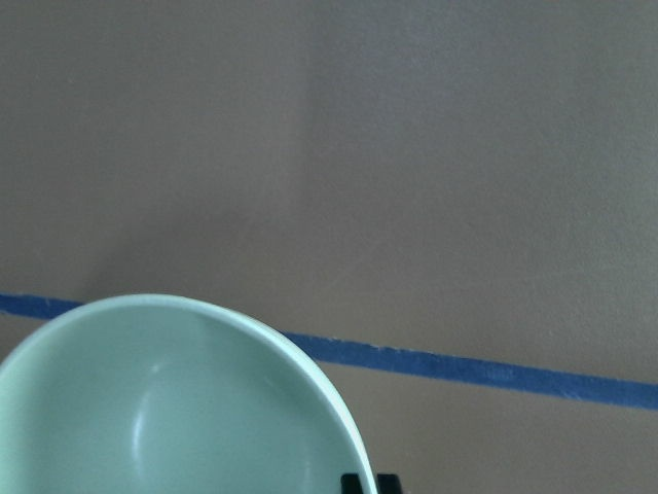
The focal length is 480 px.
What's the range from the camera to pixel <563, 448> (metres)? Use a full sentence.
Seen from the camera, pixel <563, 448> lies at a depth of 0.185 metres.
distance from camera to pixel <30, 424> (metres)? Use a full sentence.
The camera's distance to pixel <30, 424> comes out to 0.178 metres.
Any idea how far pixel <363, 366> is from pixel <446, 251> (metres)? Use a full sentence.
distance from pixel <363, 366> to pixel <446, 251> is roughly 0.058 metres
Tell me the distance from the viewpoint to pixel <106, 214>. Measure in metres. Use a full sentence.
The distance from the camera to pixel <106, 214> is 0.208 metres.
